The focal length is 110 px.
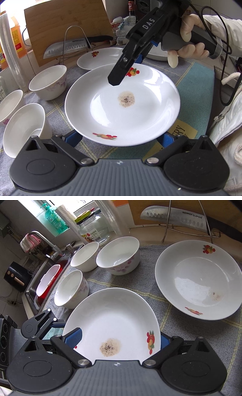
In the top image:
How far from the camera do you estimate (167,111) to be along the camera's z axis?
142 mm

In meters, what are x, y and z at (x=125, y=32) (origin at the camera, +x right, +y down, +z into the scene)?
(0.027, -0.334, 0.474)

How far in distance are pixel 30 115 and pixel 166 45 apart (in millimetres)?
262

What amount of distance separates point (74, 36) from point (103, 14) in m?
0.18

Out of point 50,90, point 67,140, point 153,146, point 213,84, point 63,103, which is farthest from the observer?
point 213,84

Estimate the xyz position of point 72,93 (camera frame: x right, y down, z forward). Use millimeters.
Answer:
(-74, -10, 164)

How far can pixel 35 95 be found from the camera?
0.25 metres

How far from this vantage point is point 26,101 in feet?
0.77

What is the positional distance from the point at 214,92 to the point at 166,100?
0.674 feet

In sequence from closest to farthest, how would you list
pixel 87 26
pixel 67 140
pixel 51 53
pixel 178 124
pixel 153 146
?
pixel 67 140, pixel 153 146, pixel 178 124, pixel 51 53, pixel 87 26

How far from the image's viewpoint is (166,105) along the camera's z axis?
154mm

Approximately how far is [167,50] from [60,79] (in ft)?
0.70

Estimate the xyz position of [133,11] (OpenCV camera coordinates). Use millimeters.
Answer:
(68, -466, 441)

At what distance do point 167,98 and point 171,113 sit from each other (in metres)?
0.04

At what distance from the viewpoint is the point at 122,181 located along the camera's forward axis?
0.146 feet

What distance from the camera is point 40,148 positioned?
2.47 inches

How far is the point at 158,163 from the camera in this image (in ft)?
0.19

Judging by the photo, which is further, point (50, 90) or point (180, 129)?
point (50, 90)

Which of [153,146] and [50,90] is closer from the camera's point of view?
[153,146]

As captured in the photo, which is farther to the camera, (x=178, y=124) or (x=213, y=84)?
(x=213, y=84)

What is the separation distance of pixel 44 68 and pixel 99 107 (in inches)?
14.59

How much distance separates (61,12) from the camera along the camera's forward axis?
271 millimetres

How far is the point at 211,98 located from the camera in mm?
210
